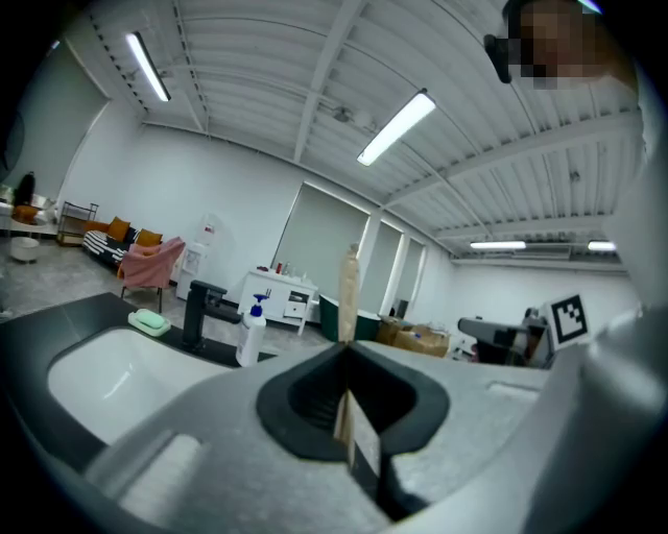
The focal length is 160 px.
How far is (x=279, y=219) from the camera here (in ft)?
8.11

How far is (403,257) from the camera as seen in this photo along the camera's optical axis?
3.46 m

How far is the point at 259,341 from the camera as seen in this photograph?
33.1 cm

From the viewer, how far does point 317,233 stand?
279.6 cm

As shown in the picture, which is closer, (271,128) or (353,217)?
(271,128)

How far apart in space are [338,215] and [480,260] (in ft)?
12.43

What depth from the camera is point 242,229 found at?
223.5 centimetres

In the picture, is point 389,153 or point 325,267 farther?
point 325,267

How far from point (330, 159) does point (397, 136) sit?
1386 millimetres

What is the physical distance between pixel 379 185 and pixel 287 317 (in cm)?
270.1

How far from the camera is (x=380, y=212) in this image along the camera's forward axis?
3208mm

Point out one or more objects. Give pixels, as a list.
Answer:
- white basin (94,374)
- packet (349,280)

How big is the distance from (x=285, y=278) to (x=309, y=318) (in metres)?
0.98

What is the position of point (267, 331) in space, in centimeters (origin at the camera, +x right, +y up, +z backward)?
(-98.1, -87.5, -191.0)

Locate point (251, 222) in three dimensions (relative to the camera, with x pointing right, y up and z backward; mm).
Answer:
(-1447, 701, -2286)

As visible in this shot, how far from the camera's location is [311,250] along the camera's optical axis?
9.064 ft

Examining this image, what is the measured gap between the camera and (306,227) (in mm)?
2708

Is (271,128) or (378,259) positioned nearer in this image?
(271,128)
